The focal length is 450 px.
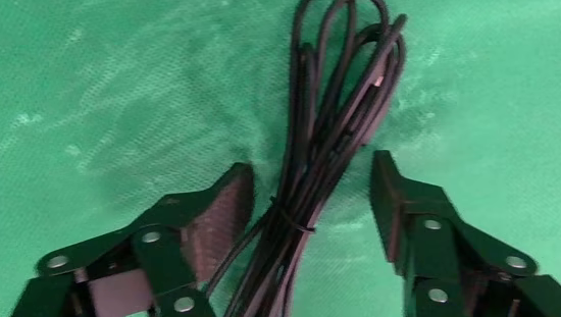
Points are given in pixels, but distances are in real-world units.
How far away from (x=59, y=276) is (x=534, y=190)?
0.182 meters

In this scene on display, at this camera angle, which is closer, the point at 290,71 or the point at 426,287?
the point at 426,287

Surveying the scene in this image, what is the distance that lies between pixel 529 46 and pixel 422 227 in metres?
0.103

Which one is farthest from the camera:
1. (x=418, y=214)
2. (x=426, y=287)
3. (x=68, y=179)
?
(x=68, y=179)

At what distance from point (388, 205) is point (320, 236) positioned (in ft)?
0.151

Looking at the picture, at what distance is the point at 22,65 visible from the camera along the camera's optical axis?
143 millimetres

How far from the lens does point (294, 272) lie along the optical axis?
172 mm

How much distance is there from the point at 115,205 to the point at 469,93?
13.9 centimetres

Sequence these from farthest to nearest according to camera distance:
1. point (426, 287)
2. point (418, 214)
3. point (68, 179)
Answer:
point (68, 179) → point (418, 214) → point (426, 287)

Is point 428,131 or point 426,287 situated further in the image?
point 428,131

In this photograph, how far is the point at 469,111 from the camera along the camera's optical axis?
0.569 ft

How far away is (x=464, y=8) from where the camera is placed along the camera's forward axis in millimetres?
163

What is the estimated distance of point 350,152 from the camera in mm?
163

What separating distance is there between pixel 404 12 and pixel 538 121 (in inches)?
2.93

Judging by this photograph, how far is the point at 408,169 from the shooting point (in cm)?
17.5

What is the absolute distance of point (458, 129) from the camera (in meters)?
0.175

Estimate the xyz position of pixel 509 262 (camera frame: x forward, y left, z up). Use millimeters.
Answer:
(104, -55, -25)

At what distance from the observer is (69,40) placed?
144 mm

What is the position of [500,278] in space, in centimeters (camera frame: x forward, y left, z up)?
(10.1, -5.1, -2.8)

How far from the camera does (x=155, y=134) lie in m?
0.156

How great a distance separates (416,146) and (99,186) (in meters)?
0.119

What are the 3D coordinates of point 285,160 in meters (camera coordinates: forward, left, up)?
(0.163, -0.002, -0.001)

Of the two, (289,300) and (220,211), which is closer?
(220,211)
